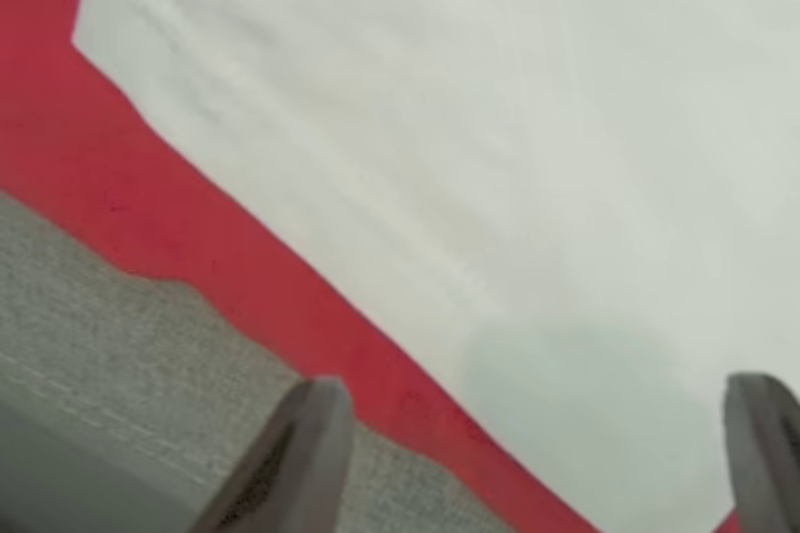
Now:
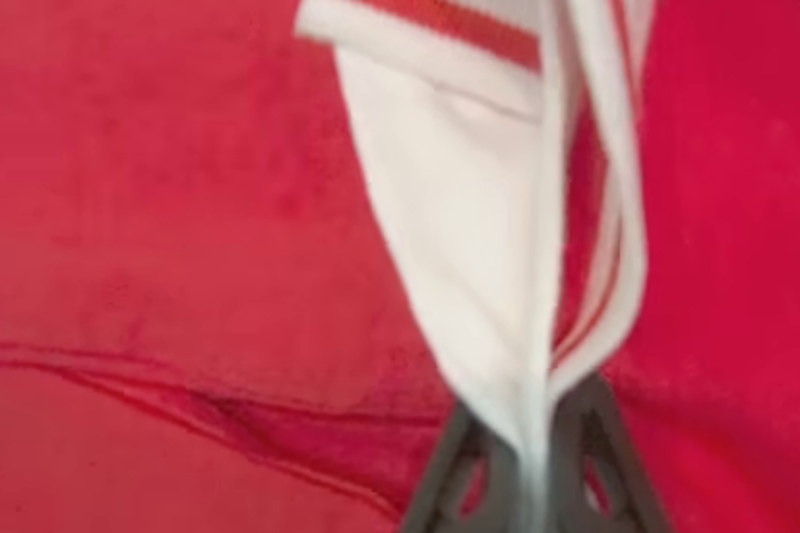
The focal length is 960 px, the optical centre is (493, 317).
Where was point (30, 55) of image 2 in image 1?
out of view
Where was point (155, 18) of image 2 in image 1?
out of view
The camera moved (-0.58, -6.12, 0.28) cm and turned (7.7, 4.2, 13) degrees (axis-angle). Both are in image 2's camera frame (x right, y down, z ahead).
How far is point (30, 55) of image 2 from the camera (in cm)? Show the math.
Same point in image 1: out of view, so can't triangulate
Depth ≈ 15.3 cm
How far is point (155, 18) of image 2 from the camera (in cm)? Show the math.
Same point in image 1: out of view, so can't triangulate
Depth ≈ 15.4 cm
